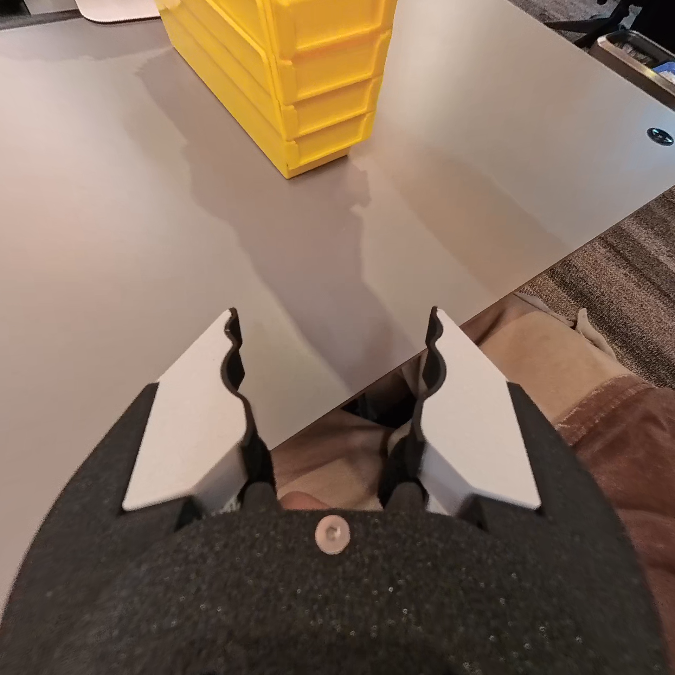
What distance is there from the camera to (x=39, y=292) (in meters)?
0.218

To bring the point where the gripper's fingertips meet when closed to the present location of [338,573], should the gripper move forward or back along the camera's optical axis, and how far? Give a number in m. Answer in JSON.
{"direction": "back", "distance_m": 0.108}

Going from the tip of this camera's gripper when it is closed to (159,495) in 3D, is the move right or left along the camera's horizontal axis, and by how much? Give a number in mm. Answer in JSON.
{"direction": "left", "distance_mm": 37}

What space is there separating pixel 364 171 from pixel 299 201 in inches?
3.24

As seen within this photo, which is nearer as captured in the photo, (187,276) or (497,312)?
(187,276)

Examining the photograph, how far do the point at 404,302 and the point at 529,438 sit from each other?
0.183 m

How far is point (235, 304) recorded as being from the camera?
22.9cm

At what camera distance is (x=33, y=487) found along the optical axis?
0.562 feet

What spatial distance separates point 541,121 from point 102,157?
50.7 centimetres

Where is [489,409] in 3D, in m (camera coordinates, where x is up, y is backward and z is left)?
(-0.020, -0.079, -0.043)

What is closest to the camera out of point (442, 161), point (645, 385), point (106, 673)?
point (106, 673)

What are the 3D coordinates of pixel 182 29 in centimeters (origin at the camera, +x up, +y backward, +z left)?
(31.3, -28.7, 15.8)

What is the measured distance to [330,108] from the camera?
0.774 ft

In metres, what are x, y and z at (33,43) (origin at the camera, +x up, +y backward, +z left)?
(0.342, -0.329, 0.353)

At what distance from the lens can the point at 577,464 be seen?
65mm

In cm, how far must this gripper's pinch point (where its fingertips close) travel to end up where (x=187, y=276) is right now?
15.4

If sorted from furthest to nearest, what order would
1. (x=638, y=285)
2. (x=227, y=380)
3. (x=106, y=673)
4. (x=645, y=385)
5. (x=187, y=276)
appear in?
1. (x=638, y=285)
2. (x=645, y=385)
3. (x=187, y=276)
4. (x=227, y=380)
5. (x=106, y=673)

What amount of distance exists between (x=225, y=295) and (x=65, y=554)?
0.200m

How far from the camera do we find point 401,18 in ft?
1.418

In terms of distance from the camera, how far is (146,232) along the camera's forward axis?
247mm

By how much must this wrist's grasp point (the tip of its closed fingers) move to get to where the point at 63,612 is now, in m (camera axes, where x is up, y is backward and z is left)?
(-0.057, 0.109, 0.043)

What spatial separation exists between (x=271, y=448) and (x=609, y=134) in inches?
21.58

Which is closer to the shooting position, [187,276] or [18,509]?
[18,509]

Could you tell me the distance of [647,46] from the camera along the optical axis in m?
1.032

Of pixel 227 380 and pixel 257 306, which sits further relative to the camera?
pixel 257 306

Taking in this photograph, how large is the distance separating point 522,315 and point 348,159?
0.848ft

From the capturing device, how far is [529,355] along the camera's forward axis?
296mm
